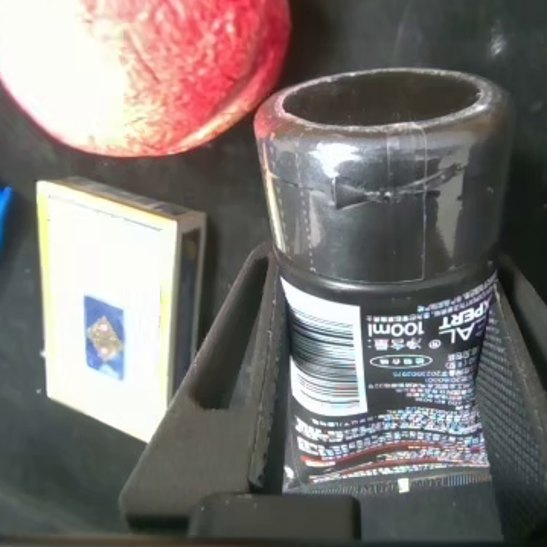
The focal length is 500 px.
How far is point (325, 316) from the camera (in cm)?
11.1
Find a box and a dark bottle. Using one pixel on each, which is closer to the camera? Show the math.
Box: at (121, 239), depth ≈ 17.3 cm
Dark bottle: at (384, 140), depth ≈ 9.0 cm
Depths: 9.0 < 17.3
Closer: dark bottle
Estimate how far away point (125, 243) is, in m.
0.173
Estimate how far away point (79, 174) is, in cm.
19.3
